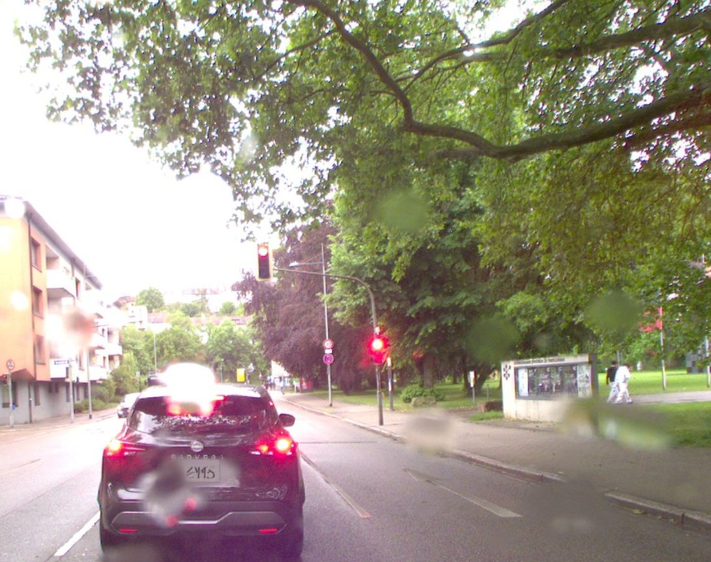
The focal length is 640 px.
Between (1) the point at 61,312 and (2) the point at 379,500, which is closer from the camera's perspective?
(2) the point at 379,500

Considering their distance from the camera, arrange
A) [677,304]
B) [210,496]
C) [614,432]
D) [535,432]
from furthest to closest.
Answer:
1. [677,304]
2. [535,432]
3. [614,432]
4. [210,496]

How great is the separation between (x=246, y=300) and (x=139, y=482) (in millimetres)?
60100

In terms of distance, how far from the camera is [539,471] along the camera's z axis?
10730 millimetres

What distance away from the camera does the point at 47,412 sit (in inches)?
1412

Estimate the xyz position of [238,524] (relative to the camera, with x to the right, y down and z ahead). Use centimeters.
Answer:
(-95, 195, 490)

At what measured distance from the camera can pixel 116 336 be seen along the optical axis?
64.1m

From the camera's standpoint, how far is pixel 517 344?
1309 inches

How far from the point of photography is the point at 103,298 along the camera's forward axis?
60993 millimetres

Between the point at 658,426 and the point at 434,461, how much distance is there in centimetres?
520

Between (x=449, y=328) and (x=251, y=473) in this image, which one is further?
(x=449, y=328)

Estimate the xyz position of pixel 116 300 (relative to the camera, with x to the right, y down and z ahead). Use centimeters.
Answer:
(-2692, 189, 6821)

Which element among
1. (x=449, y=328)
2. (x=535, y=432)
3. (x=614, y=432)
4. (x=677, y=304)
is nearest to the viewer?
(x=614, y=432)

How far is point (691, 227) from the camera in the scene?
23627 millimetres

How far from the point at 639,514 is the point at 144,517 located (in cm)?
590

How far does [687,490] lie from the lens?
28.0 ft

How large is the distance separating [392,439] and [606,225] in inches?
305

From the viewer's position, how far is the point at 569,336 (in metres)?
39.7

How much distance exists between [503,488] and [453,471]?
176cm

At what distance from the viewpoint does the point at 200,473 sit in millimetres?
4900

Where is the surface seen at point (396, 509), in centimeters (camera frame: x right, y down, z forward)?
(47, 279, 784)

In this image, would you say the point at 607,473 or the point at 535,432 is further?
the point at 535,432

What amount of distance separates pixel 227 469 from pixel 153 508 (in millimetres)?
681
